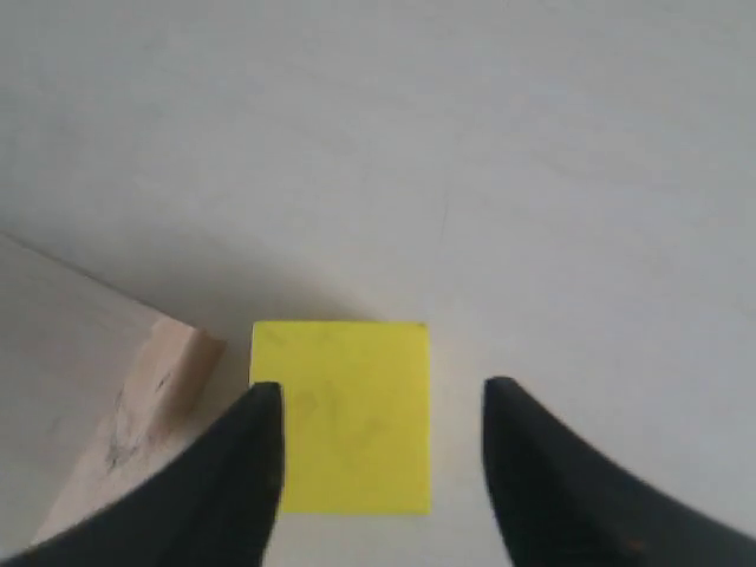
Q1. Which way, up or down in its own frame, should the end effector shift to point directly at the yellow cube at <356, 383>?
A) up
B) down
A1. B

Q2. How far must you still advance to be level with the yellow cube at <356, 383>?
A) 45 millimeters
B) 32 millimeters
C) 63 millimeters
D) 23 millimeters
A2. C

